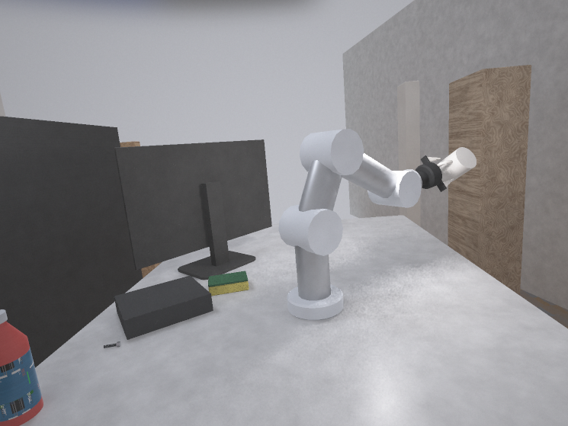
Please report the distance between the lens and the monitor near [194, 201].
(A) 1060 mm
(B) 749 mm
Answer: A
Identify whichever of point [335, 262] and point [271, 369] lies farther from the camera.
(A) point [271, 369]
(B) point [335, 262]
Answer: B
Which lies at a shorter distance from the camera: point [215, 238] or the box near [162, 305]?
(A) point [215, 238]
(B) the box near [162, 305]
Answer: B
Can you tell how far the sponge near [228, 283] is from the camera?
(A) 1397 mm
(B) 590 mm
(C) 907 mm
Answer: C
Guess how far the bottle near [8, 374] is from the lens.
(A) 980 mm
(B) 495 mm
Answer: B
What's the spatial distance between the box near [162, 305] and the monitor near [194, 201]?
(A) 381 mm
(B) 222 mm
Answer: A
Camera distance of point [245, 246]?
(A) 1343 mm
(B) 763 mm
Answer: A
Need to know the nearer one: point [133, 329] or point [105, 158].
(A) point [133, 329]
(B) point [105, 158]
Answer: A
